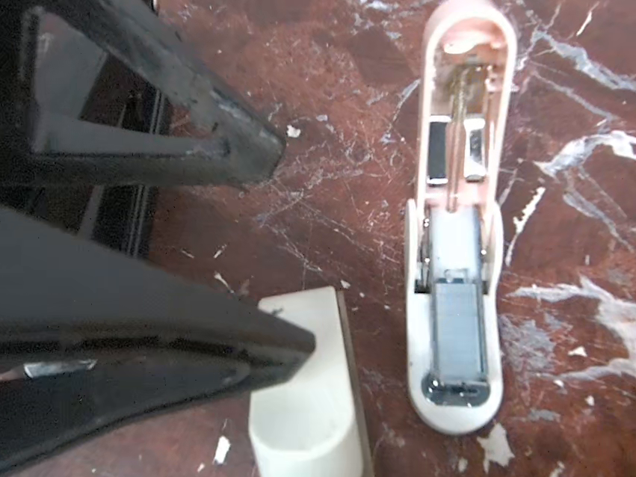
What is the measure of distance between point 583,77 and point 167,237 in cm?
17.1

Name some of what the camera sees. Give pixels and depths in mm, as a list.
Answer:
- open stapler (459, 257): 154 mm

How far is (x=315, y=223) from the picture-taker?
0.185 m

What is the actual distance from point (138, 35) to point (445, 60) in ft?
0.244

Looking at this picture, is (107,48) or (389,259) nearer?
(107,48)

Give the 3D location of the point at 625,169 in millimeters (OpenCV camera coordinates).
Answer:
(110, -23, 181)

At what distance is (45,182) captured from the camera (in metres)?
0.129

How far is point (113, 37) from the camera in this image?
0.342 feet

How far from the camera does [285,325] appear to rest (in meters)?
0.092

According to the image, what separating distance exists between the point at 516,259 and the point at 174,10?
18.4cm

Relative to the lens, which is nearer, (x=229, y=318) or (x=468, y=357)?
(x=229, y=318)

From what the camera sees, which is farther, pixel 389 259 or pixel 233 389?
pixel 389 259

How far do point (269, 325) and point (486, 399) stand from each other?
0.086 m

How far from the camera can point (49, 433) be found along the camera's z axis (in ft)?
0.284

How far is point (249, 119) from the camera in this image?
125 millimetres

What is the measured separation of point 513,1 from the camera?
0.219 meters

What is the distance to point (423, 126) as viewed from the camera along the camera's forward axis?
0.461 ft

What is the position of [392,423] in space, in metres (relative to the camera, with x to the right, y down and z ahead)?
(0.023, 0.053, 0.155)
